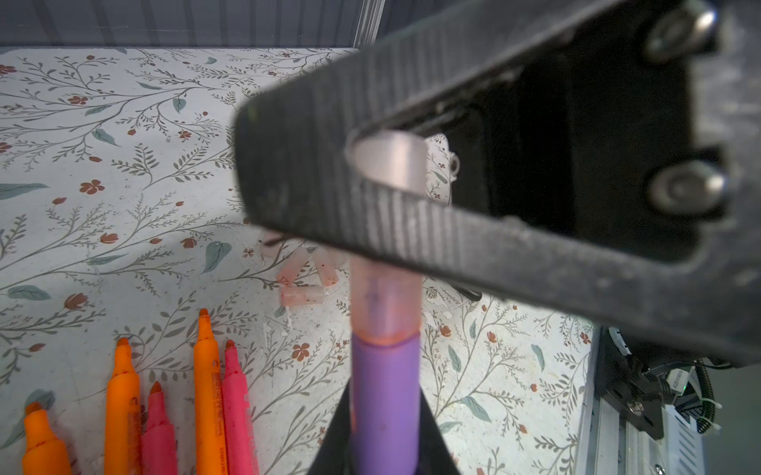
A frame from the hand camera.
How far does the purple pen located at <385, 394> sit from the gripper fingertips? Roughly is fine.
2 inches
